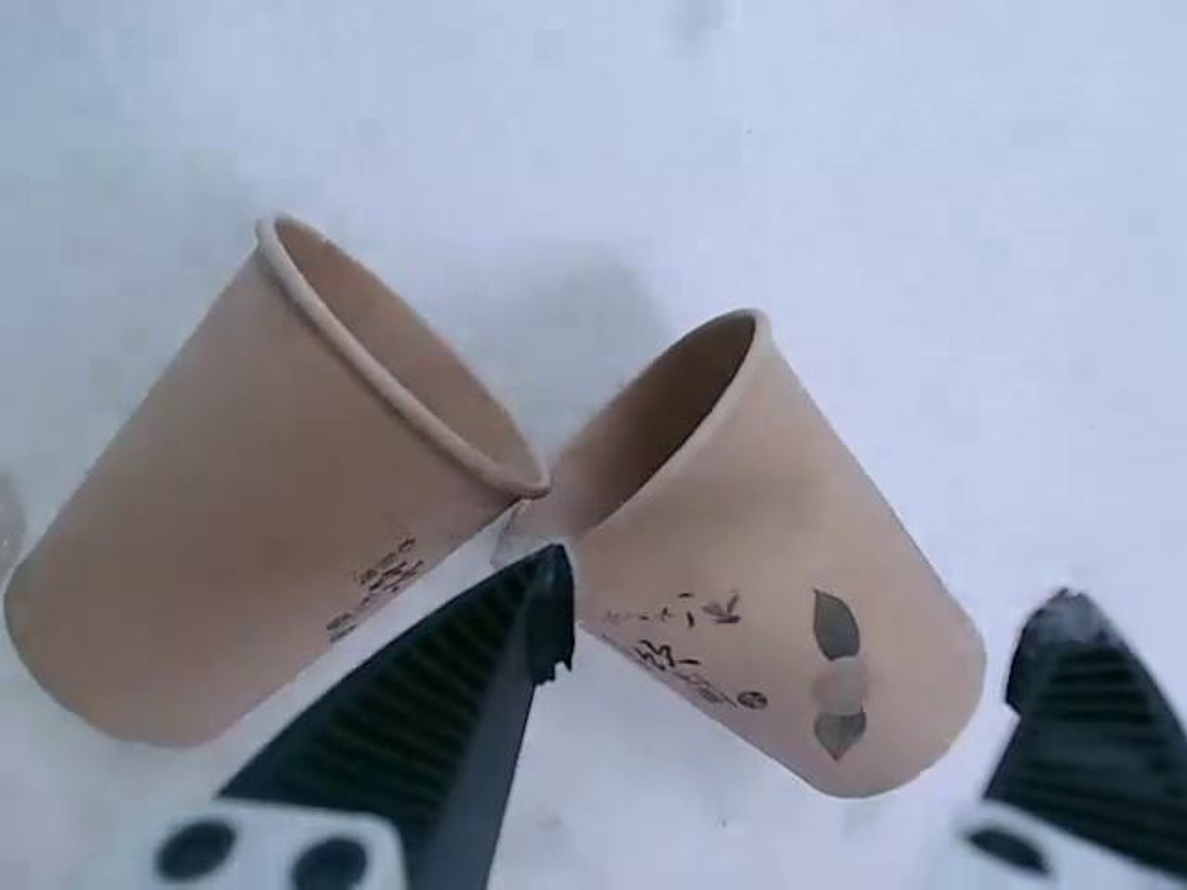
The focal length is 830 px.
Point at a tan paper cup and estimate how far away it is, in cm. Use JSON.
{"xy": [316, 449], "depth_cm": 13.7}
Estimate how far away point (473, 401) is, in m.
0.195
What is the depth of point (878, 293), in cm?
21.5
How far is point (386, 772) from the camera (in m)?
0.087
